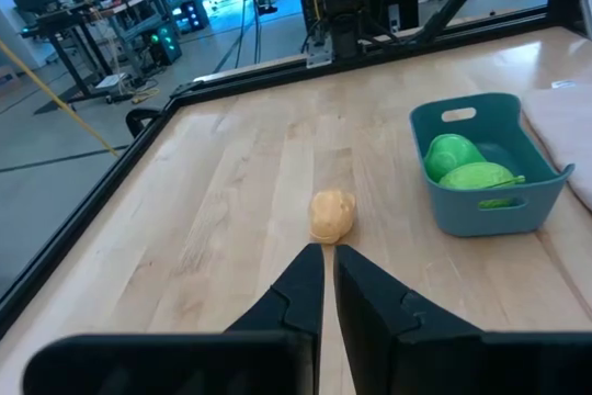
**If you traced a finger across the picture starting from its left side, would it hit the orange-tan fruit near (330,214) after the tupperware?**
no

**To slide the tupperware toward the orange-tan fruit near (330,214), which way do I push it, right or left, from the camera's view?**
left

